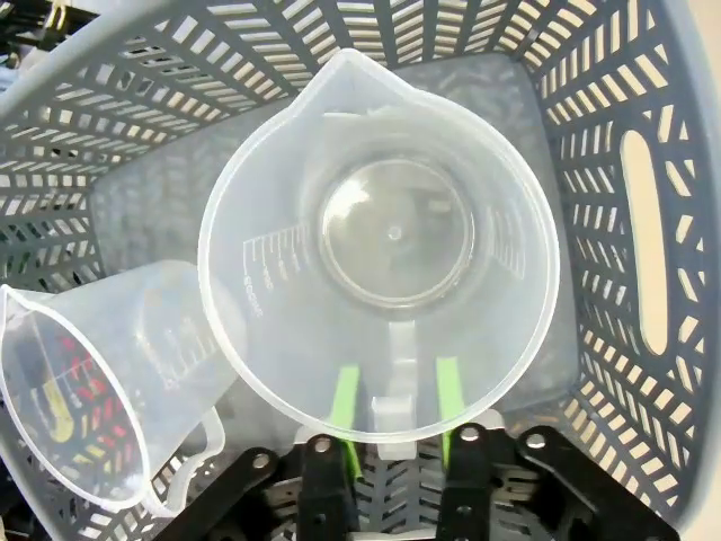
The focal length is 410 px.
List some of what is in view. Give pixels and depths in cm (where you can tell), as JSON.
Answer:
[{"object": "grey basket", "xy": [631, 225], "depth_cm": 13.3}, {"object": "clear measuring beaker", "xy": [394, 237]}]

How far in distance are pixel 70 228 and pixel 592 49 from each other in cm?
29.5

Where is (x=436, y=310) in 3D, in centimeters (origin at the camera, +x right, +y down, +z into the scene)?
(3.3, 1.5, 18.5)

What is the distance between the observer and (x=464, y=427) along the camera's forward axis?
0.348 feet

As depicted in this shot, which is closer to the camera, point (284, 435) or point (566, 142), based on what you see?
point (566, 142)

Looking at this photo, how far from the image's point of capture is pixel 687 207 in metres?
0.094

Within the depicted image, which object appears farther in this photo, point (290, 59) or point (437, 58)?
point (437, 58)

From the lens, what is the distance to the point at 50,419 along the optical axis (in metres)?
0.149

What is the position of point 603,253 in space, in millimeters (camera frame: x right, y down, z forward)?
(109, -11, 164)

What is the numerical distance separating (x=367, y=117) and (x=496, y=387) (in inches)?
3.53

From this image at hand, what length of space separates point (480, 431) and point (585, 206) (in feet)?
0.410

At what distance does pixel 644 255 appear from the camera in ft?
0.419

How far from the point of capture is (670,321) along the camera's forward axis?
0.116 m

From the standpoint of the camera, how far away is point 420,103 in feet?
0.306

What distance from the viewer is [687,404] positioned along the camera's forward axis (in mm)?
106

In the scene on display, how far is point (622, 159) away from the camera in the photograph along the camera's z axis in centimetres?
12.7

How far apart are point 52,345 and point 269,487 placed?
0.139m
